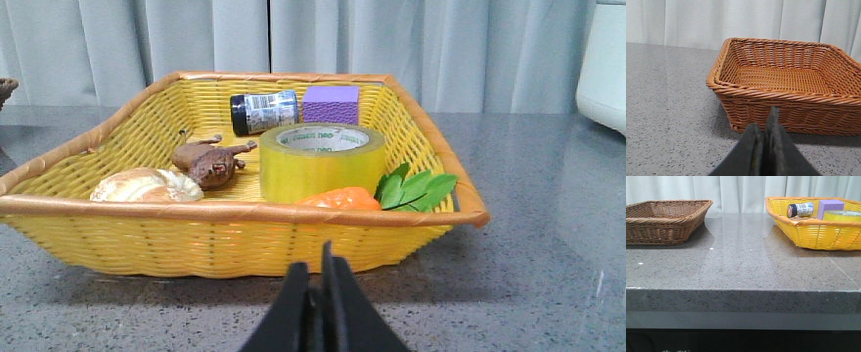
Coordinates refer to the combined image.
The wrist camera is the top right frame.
How far are the brown wicker basket at <812, 107> and the spot at <798, 64> from each other? ~31.8 cm
How far are the spot at <843, 0> and the spot at <723, 63> from each other? ~48.0 cm
How far are the spot at <637, 13> and the spot at <735, 7> from each other? ~26.3 cm
How far are the spot at <728, 7> and the spot at <753, 37> from each other? ~10.5 cm
depth of the brown wicker basket at <812, 107> ~30.6 cm
How much more remote from the camera is the spot at <735, 7> than the spot at <723, 63>? ~35.3 cm
the camera and the spot at <753, 37> less than 50 cm apart? Answer yes or no. no
